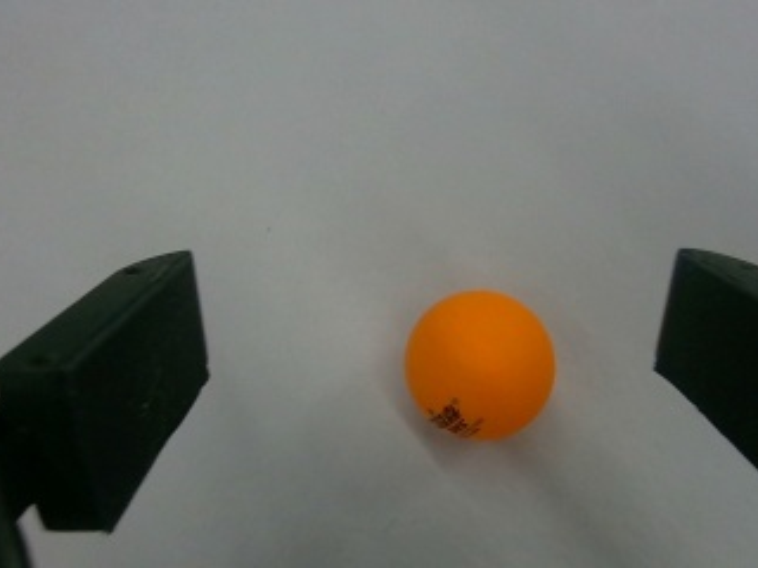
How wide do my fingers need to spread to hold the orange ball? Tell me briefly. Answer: About 3.7 centimeters, judging by the image.
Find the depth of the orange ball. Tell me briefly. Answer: 12.4 centimeters from the camera.
